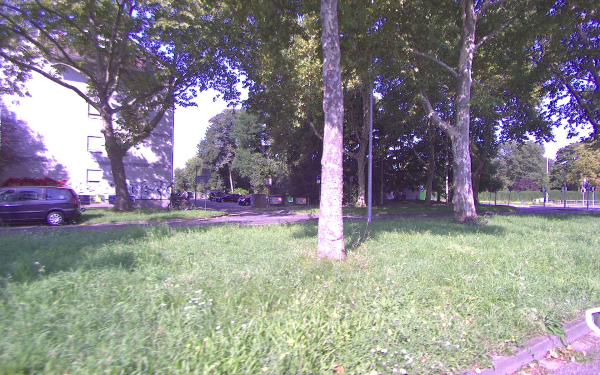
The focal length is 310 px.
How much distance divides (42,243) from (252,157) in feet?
152

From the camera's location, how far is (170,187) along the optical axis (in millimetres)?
29232

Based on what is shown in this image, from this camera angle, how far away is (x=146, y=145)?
28.1 metres

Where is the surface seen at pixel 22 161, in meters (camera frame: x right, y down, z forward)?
(-21.95, -2.15, 24.17)

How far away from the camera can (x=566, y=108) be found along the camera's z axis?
28.6 metres

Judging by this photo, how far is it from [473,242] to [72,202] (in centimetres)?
1658

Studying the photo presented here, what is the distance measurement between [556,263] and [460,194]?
812cm

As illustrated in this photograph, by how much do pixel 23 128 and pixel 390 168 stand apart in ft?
138

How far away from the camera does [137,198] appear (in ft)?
91.4

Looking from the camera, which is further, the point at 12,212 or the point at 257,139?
the point at 257,139

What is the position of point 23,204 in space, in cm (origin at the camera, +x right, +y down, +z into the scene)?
(-1228, 61, 1354)

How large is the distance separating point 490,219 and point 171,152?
2659cm

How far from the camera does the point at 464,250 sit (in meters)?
5.49

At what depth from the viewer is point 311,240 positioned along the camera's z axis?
684 centimetres

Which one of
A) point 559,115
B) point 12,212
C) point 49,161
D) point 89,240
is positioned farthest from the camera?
point 559,115

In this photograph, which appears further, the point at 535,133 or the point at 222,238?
the point at 535,133

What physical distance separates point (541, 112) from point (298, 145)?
23.6m

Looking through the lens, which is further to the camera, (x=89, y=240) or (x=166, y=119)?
(x=166, y=119)

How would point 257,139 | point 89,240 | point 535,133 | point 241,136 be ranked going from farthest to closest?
point 257,139 → point 241,136 → point 535,133 → point 89,240

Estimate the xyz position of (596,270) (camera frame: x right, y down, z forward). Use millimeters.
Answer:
(4522, 1200, 4736)

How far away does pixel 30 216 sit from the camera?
13.8m

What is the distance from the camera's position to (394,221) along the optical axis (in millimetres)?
11350

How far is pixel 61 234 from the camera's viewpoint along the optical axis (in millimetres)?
6102
